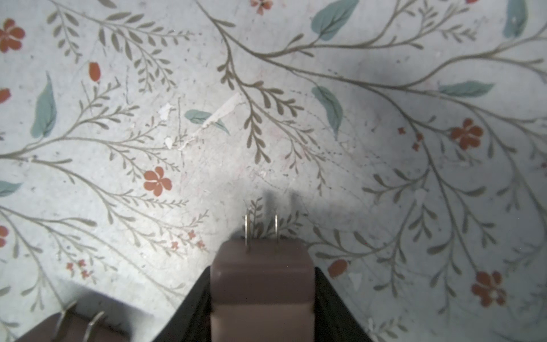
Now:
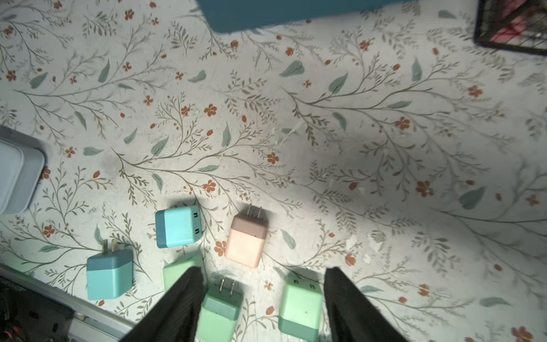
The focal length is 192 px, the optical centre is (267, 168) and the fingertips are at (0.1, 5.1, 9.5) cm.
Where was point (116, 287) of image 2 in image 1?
out of view
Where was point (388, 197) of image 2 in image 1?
[410, 302]
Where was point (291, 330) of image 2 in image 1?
out of view
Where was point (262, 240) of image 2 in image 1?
out of view
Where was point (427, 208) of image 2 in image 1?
[487, 331]
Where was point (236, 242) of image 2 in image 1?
out of view
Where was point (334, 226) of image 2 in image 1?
out of view
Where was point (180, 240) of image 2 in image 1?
out of view
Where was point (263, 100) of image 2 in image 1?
[148, 30]
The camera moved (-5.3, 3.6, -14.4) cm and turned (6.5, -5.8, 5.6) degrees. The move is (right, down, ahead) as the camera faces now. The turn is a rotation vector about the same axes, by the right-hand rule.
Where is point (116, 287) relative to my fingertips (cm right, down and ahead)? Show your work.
Same point in image 1: out of view, so can't triangulate
Estimated depth ≈ 22.1 cm
Right of the camera ≈ -17.4 cm
Down from the camera ≈ 12.8 cm
From the fingertips = (right, down, depth) - fingertips = (-17.4, 12.8, 22.1) - (0.1, 5.1, 9.5) = (-17.5, 7.7, 12.6) cm
Between the fingers? no
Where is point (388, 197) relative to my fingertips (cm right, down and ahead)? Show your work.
Same point in image 1: (410, 302)
Lens distortion: small
Without the rotation = (410, 302) rotated by (-6.5, 5.8, -5.6) degrees = (476, 334)
Parallax in y = 334 - 197 = 137 px
Pixels from centre = 334 - 168 = 166 px
Depth = (focal length * move down - pixels from centre * move ahead) / parallax = (192 * 3.6 - 166 * (-14.4)) / 137 = (691.2 - (-2390.4)) / 137 = 3081.6 / 137 = 22.5 cm
Right of the camera ≈ 14.2 cm
Down from the camera ≈ 3.2 cm
From the fingertips = (right, down, depth) - fingertips = (14.2, 3.2, 22.5) - (0.1, 5.1, 9.5) = (14.1, -1.9, 13.0) cm
Between the fingers? no
